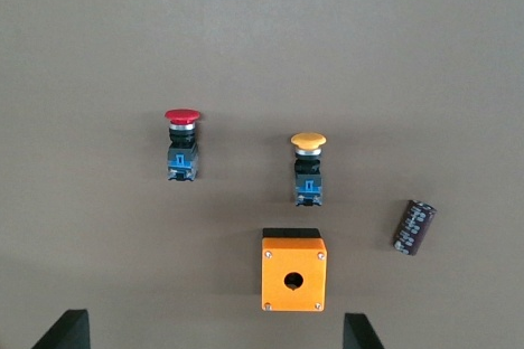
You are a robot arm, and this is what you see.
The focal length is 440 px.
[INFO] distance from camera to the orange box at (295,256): 48.3 centimetres.
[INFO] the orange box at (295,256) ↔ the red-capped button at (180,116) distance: 20.0 centimetres.
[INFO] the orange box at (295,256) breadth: 7.1 centimetres.
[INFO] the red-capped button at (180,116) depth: 47.4 centimetres.
